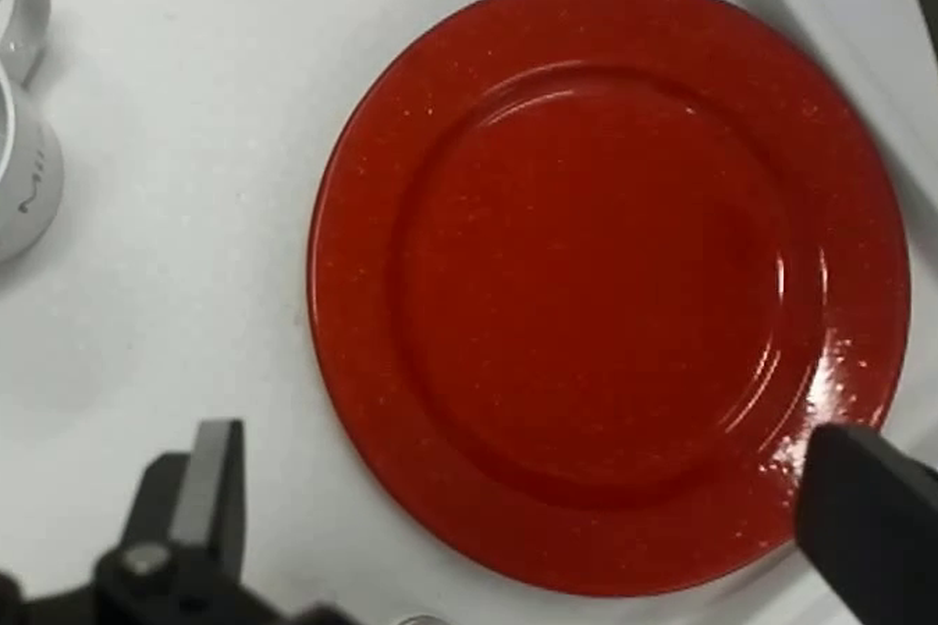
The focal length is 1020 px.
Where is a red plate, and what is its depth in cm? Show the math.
Position in the image: (606, 273)
Edge pixels: (418, 519), (790, 43)
Size in pixels = √((790 − 418)² + (519 − 43)²) = 604 px
Physical size ≈ 26.1 cm
Depth = focal length × physical size / size in pixels = 1020 × 26.1 / 604 = 44.1 cm
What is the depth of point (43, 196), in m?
0.406
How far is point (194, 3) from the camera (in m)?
0.448
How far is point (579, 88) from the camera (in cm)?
44.7
